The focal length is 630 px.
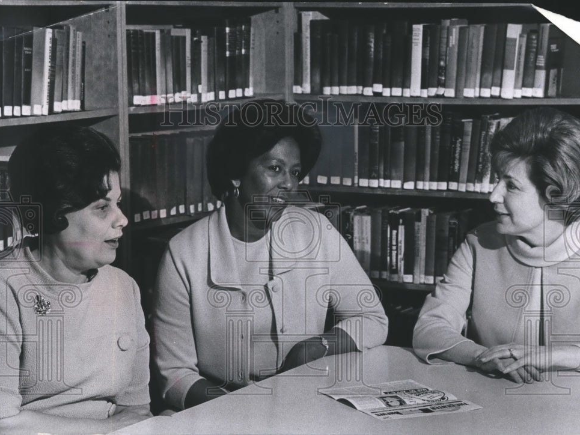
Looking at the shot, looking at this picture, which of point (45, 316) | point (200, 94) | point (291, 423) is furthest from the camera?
point (200, 94)

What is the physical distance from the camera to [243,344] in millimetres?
1945

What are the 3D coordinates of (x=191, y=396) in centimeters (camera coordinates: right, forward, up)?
(-29, 183, -52)

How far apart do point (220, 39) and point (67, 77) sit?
0.49m

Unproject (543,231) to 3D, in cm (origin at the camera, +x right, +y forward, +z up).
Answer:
(77, 191, -4)

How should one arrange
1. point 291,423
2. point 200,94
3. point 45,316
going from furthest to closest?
point 200,94
point 45,316
point 291,423

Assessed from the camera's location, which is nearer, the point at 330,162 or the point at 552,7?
the point at 552,7

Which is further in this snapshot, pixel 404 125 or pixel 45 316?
pixel 404 125

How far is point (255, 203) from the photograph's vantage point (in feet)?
6.36

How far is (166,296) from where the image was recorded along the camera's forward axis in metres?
1.88

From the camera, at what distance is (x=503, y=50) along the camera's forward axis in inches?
83.3

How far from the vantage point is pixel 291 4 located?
7.10 ft

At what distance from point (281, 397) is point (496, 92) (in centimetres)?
127

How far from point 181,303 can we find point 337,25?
107cm

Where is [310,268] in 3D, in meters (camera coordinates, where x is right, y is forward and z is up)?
(0.07, 2.03, -0.17)

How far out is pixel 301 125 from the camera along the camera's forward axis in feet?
6.62

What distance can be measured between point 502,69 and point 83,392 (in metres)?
1.66

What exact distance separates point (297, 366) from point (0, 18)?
1274 millimetres

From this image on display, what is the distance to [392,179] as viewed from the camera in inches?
86.9

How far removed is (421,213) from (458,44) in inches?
23.4

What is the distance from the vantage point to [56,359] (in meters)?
1.69

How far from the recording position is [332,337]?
78.1 inches
